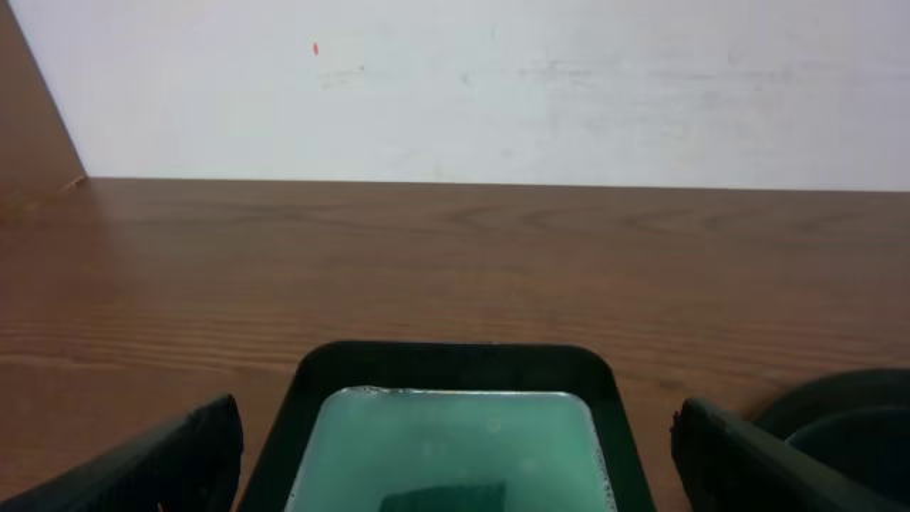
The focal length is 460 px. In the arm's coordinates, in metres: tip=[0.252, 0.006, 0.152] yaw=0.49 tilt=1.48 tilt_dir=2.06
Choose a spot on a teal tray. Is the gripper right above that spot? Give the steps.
Teal tray: at (452, 427)
Where the gripper would land: below the picture
Error right in the picture ≈ 0.000 m
Error up in the picture ≈ 0.123 m
Picture right, in the arm's axes = (cos(yaw), sin(yaw)) = (cos(0.49), sin(0.49)) = (0.882, 0.471)
Picture up, in the arm's axes = (-sin(yaw), cos(yaw)) = (-0.471, 0.882)
Move = error right × picture right + error up × picture up = 0.000 × (0.882, 0.471) + 0.123 × (-0.471, 0.882) = (-0.058, 0.108) m
New position = tip + move = (0.252, 0.006) + (-0.058, 0.108) = (0.194, 0.114) m
Distance to move = √((-0.058)² + 0.108²) = 0.123 m
Lined up (within 0.02 m)? 0.123 ≥ 0.02, so no
